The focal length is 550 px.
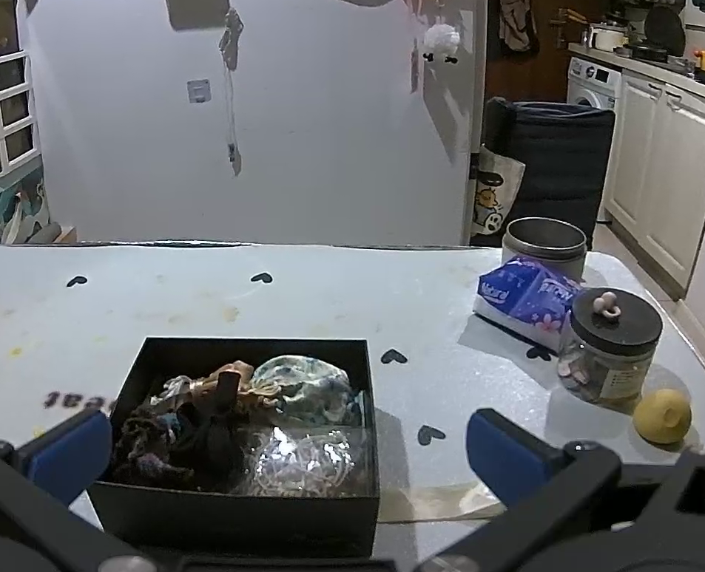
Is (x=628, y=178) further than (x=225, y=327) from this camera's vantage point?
Yes

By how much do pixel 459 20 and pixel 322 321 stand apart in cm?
90.1

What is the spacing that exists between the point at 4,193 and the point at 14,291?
2.153ft

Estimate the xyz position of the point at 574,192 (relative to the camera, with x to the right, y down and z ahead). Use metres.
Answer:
(0.627, -0.257, 1.444)

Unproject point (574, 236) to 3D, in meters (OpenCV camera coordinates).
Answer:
(0.302, -0.065, 0.702)

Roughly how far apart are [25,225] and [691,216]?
2.331 metres

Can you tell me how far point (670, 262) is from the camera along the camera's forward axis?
82.52 inches

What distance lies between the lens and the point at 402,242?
1.452 metres

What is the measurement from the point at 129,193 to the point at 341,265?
88.9 centimetres

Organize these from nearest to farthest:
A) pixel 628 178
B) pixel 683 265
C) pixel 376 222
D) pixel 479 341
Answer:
pixel 479 341 → pixel 376 222 → pixel 683 265 → pixel 628 178

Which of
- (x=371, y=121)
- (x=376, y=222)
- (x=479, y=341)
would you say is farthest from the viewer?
(x=376, y=222)

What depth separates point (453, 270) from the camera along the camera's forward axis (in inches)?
29.09

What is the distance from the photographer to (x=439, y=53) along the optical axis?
3.828 feet

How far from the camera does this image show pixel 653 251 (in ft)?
7.357

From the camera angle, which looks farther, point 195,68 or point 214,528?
point 195,68

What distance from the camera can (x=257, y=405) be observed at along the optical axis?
0.406m

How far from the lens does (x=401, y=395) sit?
52.0cm

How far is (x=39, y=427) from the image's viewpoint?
448 mm

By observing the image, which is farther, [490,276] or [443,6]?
[443,6]

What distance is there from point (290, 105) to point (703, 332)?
5.631ft

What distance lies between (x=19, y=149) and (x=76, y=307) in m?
0.848

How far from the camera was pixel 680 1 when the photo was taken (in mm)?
2330

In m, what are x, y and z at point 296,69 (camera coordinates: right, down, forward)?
(-0.126, -0.517, 1.236)
